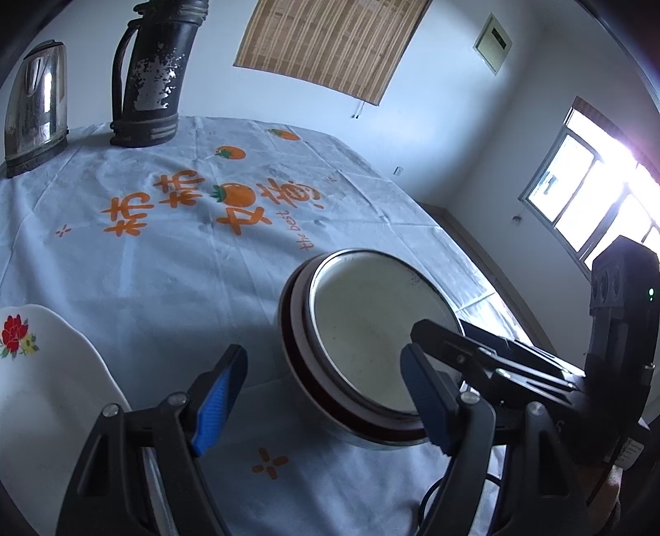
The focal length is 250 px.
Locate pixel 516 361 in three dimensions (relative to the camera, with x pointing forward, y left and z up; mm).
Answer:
(135, -139, -57)

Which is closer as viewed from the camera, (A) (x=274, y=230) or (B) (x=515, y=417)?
(B) (x=515, y=417)

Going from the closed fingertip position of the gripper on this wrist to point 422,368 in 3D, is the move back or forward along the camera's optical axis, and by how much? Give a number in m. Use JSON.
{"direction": "back", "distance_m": 0.040}

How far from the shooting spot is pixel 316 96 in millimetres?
1447

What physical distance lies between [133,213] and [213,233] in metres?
0.096

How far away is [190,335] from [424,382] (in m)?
0.142

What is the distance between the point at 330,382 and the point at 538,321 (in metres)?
3.238

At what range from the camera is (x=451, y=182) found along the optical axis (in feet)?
8.900

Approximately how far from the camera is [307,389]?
9.6 centimetres

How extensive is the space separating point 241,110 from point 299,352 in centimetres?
176.2

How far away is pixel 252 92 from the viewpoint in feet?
4.121

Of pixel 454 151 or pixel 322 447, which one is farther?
pixel 454 151

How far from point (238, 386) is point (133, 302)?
0.112m

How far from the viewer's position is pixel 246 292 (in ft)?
0.628

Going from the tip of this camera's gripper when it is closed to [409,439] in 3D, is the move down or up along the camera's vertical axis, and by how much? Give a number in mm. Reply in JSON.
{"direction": "down", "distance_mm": 37}

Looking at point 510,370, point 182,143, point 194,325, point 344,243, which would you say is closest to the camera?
point 510,370

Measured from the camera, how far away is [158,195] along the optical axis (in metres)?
0.228

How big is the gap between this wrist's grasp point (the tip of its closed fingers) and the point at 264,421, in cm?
5.9

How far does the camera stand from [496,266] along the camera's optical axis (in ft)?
8.433

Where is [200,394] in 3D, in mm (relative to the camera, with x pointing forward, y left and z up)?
(74, 42, -39)

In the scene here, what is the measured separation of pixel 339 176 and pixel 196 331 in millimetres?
379

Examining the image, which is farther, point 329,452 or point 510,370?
point 329,452

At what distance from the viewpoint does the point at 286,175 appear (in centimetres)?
36.3

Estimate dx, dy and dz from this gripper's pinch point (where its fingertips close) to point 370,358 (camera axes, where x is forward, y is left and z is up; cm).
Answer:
(3.3, -3.2, -1.7)

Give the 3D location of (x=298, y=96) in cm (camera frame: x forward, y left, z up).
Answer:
(139.9, 16.9, 128.9)

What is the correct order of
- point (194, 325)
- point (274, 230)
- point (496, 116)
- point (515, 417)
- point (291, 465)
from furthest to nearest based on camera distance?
point (496, 116) > point (274, 230) > point (194, 325) > point (291, 465) > point (515, 417)

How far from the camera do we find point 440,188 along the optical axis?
2734 millimetres
